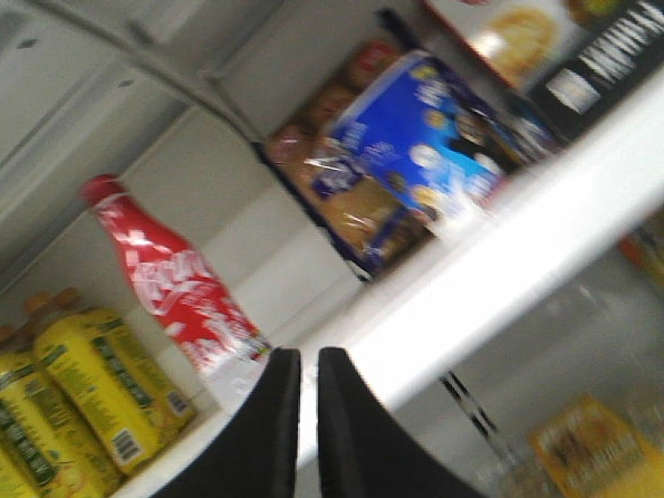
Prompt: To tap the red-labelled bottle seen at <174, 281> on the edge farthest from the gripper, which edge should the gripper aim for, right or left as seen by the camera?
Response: left

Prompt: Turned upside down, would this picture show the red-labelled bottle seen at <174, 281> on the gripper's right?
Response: yes

